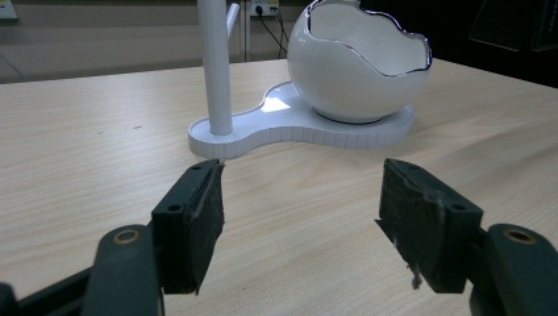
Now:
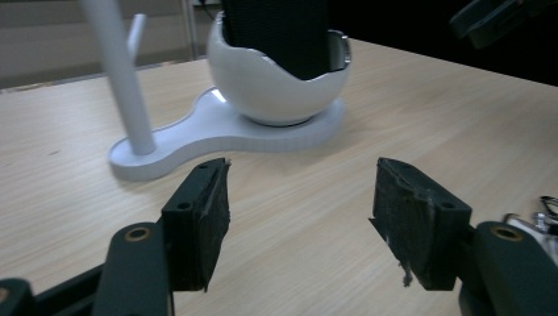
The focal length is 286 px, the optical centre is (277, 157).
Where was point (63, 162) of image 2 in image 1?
[146, 136]
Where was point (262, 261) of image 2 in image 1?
[340, 244]
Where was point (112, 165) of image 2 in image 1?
[192, 141]
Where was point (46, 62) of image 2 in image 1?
[116, 59]
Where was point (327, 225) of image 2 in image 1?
hidden
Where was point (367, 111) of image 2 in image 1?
[437, 119]
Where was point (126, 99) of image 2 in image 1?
[216, 79]
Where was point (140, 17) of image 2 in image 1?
[236, 6]
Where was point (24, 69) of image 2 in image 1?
[97, 64]
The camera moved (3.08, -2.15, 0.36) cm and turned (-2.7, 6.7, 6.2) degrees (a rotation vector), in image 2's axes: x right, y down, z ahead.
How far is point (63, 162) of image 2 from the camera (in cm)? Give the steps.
Same point in image 1: (146, 136)
Lens distortion: small
Corrected for the turn = (146, 136) rotated by (2.7, -6.7, -6.2) degrees = (100, 138)
Disparity in x = 100 - 63 = 37 px
Pixels from centre = 100 - 277 = -177 px
Depth = (focal length * move right - pixels from centre * move ahead) / disparity = (286 * 3.08 - (-177) * 0.36) / 37 = (880.88 - (-63.72)) / 37 = 944.6 / 37 = 25.5 cm
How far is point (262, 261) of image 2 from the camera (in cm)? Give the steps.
Same point in image 1: (340, 244)
Lens distortion: small
Corrected for the turn = (340, 244) rotated by (2.7, -6.7, -6.2) degrees = (313, 223)
Disparity in x = 313 - 262 = 51 px
Pixels from centre = 313 - 277 = 36 px
Depth = (focal length * move right - pixels from centre * move ahead) / disparity = (286 * 3.08 - 36 * 0.36) / 51 = (880.88 - 12.96) / 51 = 867.92 / 51 = 17.0 cm
